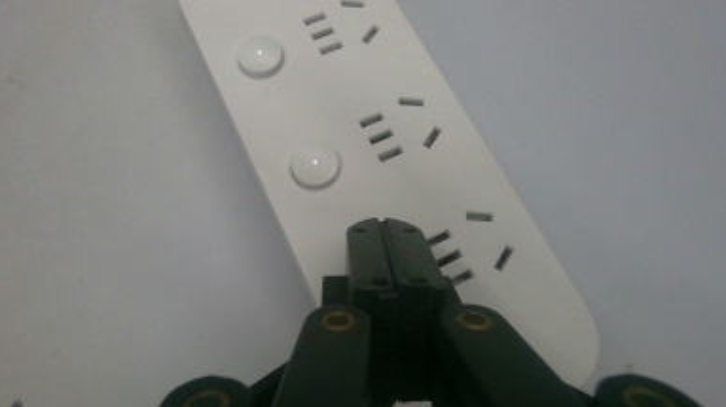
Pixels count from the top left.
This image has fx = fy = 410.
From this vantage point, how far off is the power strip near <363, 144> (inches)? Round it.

approx. 5 in

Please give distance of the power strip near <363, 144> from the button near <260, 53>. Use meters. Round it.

approx. 0.04 m

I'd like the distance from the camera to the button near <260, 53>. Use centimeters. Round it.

approx. 13 cm

